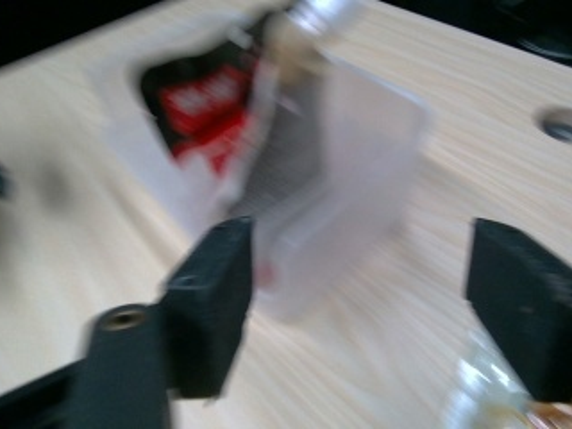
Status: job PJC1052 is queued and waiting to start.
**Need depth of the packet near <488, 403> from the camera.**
20 cm

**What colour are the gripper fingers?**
Black

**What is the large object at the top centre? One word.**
Tub

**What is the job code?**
The job code is PJC1052.

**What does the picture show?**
A blurry view past two dark gripper fingers of a translucent tub holding a few items, including a red and black packet, on a pale wooden surface.

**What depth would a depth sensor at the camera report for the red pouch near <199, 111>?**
22 cm

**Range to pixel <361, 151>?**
29 cm

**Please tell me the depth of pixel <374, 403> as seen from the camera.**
21 cm

